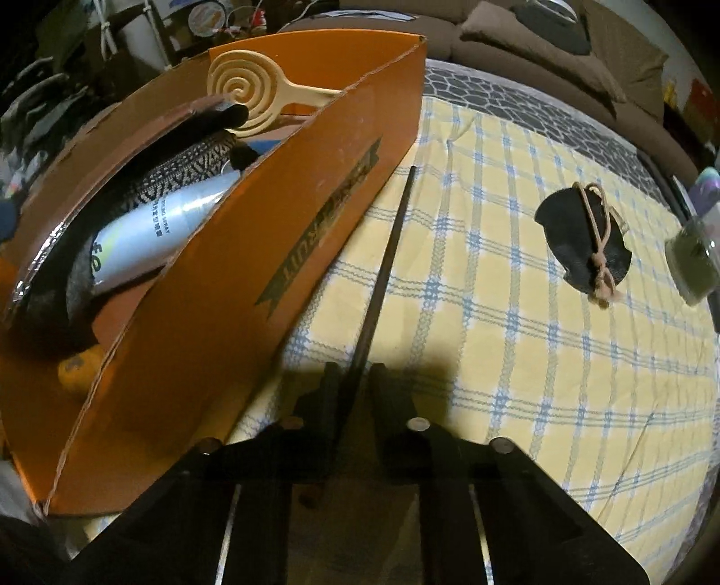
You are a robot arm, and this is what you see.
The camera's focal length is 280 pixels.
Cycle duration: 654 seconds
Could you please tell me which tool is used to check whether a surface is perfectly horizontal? A spirit level
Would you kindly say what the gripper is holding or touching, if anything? A thin dark stick
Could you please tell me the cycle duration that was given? 654 seconds
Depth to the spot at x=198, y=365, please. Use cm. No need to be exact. 7 cm
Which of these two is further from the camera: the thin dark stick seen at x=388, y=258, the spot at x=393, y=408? the thin dark stick seen at x=388, y=258
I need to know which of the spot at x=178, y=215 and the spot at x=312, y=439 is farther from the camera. the spot at x=178, y=215
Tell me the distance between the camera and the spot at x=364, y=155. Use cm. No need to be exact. 11 cm
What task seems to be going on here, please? Picking up or placing a thin stick
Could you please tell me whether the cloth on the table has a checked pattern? Yes, it does.
